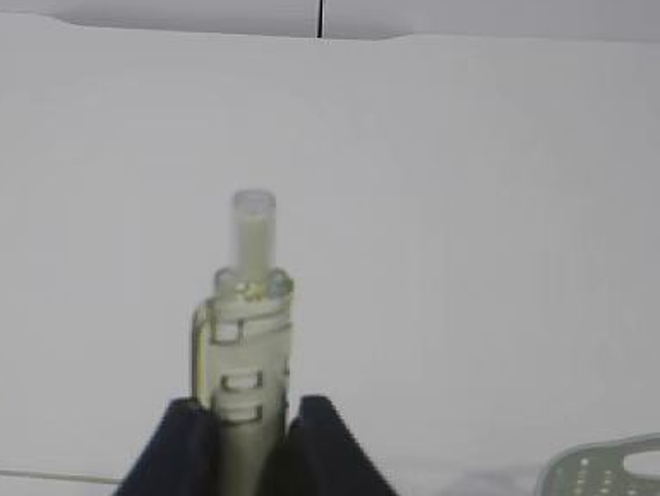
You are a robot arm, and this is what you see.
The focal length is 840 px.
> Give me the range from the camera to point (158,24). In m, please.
roughly 0.891 metres
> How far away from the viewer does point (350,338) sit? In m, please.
roughly 0.506 metres
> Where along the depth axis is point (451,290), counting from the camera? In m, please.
roughly 0.549 metres
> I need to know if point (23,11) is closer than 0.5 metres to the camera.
no
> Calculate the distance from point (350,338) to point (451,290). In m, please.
roughly 0.082 metres
